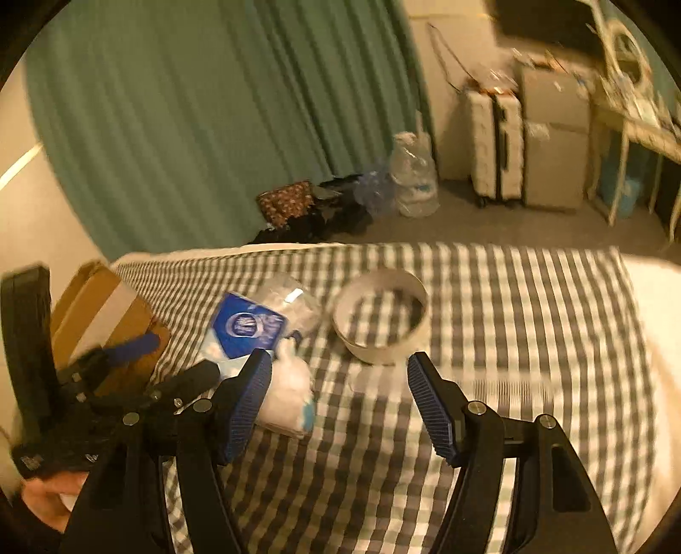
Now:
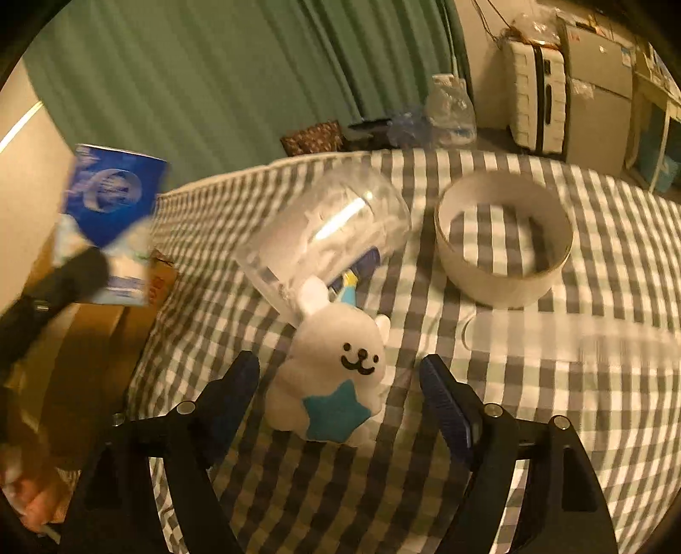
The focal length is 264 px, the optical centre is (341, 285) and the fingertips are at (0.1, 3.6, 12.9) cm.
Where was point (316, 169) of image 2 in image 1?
[259, 262]
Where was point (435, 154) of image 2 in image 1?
[349, 252]
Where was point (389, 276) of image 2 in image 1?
[309, 345]
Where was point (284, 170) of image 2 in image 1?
[238, 259]
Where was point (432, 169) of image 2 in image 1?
[347, 264]
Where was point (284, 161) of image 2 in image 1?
[240, 250]
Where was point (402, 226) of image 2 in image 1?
[315, 315]
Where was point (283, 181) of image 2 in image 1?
[237, 268]
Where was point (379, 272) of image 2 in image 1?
[304, 343]
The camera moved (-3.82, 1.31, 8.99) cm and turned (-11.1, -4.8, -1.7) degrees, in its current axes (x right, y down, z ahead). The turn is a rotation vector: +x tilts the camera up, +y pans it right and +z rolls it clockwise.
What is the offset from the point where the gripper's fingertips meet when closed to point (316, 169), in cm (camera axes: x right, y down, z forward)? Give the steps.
In image 1: (259, 262)
Lens distortion: too large to triangulate
Estimated depth ≈ 23.6 cm
Right of the camera ≈ -2.4 cm
Down from the camera ≈ -11.2 cm
Offset = (right, down, depth) − fingertips = (-2.4, -11.2, 23.6) − (0.1, 3.6, 12.9) = (-2.5, -14.8, 10.7) cm
If I closed now, would that point be between the fingertips? no
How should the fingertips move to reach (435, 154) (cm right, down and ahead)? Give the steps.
In image 1: (349, 252)
Lens distortion: too large to triangulate
Estimated depth ≈ 19.0 cm
Right of the camera ≈ 7.8 cm
Down from the camera ≈ -10.9 cm
Offset = (right, down, depth) − fingertips = (7.8, -10.9, 19.0) − (0.1, 3.6, 12.9) = (7.7, -14.5, 6.1) cm
If I closed now, would that point be between the fingertips? no
